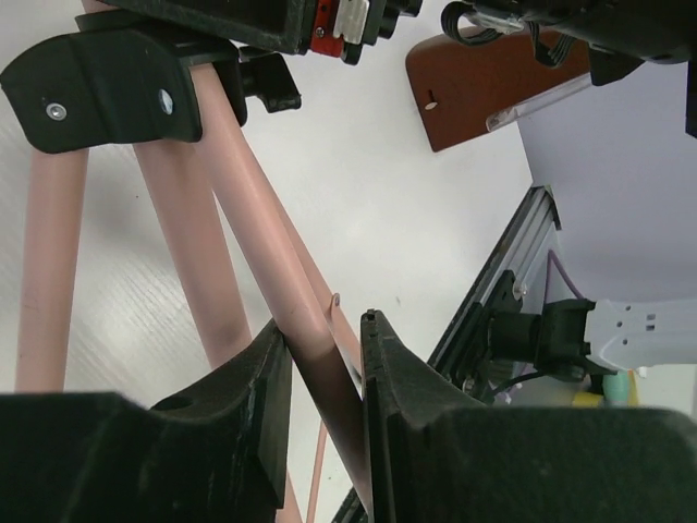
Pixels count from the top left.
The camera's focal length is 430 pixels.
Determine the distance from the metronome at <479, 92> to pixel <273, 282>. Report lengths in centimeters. That's roughly 37.8 centimeters.
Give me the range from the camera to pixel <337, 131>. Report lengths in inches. It's 14.4 inches away.
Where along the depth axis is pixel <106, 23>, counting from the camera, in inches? Somewhere near 4.1 inches.
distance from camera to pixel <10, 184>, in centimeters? Estimated at 20.3 centimeters.
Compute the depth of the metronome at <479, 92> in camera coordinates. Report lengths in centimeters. 41.6 centimeters from the camera.
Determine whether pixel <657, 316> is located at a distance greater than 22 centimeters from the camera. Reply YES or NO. YES
